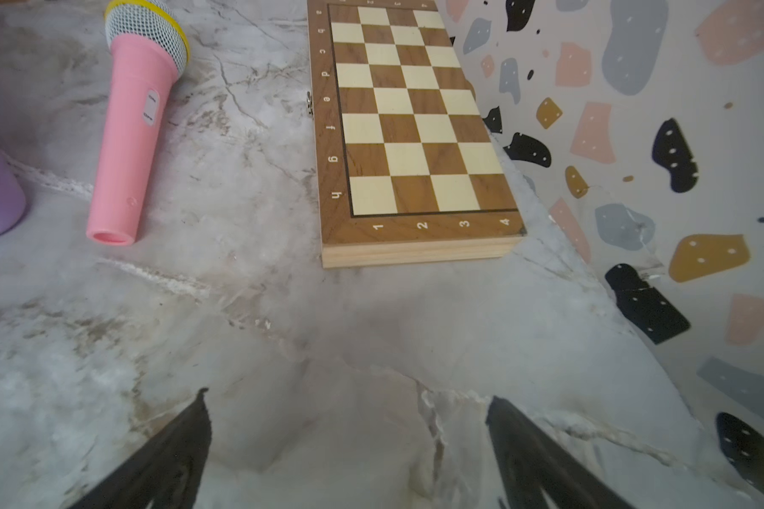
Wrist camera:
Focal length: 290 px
how far up or down should you move the gripper, in its own frame, to line up on the pink microphone, in mm? Return JSON. Count up as positive.

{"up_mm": 121}

Camera distance of the pink microphone, in mm? Return JSON.

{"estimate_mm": 194}

what's the forward distance to the chessboard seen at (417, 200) from the fingertips along the tool axis
I need it in mm. Return JSON.

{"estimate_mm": 103}

State the up/down offset of the chessboard from the gripper's pointing line in the end effector's frame. I need it in mm. Return JSON. Count up as positive.

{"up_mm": 38}

What left-right shift would put the TCP in line with the chessboard, in mm? Return JSON. Use signs: + is left.

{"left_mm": -38}

